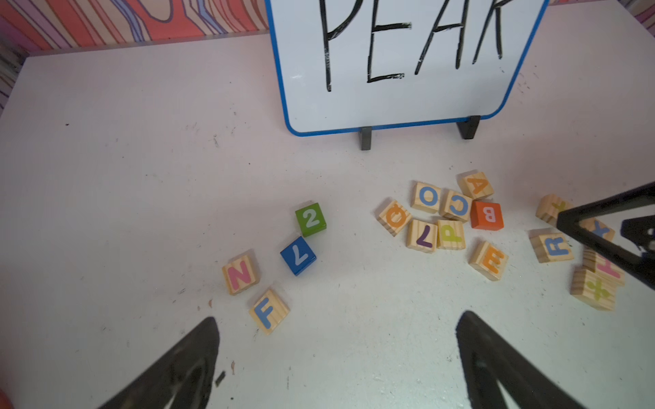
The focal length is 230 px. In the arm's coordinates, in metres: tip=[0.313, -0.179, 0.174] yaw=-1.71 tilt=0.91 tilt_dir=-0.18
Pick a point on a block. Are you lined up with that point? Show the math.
Block: at (269, 311)
Where the gripper would land if it went straight down: (319, 322)
Gap right in the picture ≈ -0.051 m
Gap up in the picture ≈ 0.009 m
Picture right, in the arm's axes = (cos(yaw), sin(yaw)) = (cos(-1.71), sin(-1.71)) = (-0.139, -0.990)
Picture up, in the arm's axes = (-sin(yaw), cos(yaw)) = (0.990, -0.139)
Move = gap right × picture right + gap up × picture up = -0.051 × (-0.139, -0.990) + 0.009 × (0.990, -0.139) = (0.016, 0.049) m
Goal = tip + move = (0.313, -0.179) + (0.016, 0.049) = (0.329, -0.130) m
Length of the move = √(0.016² + 0.049²) = 0.052 m
Lined up (within 0.02 m)? 0.052 ≥ 0.02, so no
